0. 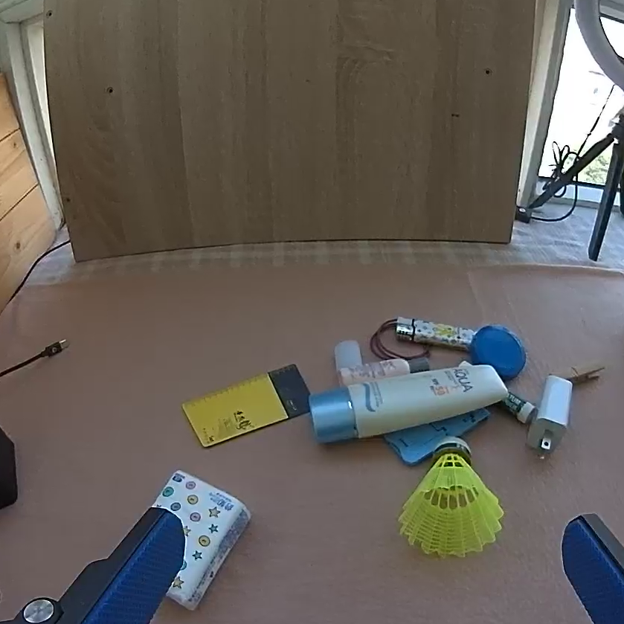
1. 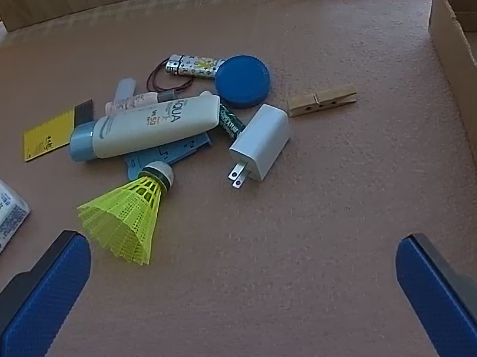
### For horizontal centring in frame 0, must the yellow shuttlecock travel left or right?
left

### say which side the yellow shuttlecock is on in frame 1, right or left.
left

